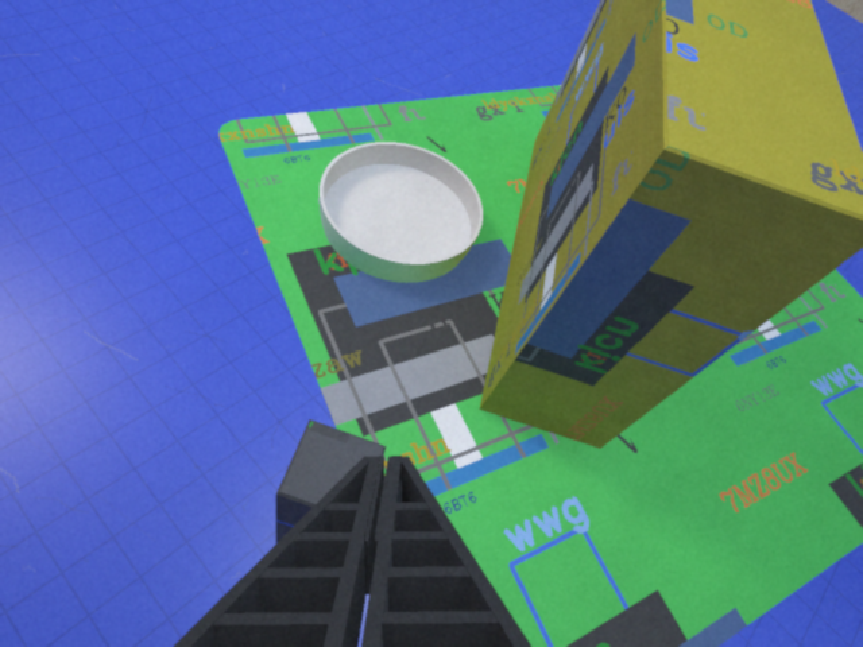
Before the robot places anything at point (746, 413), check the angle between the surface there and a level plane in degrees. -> 0°
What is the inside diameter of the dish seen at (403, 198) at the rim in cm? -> 8.4 centimetres
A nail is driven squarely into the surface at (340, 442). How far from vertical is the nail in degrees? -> 0°
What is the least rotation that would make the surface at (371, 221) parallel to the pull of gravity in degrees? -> 90°
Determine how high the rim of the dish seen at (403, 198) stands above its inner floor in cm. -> 1.4 centimetres
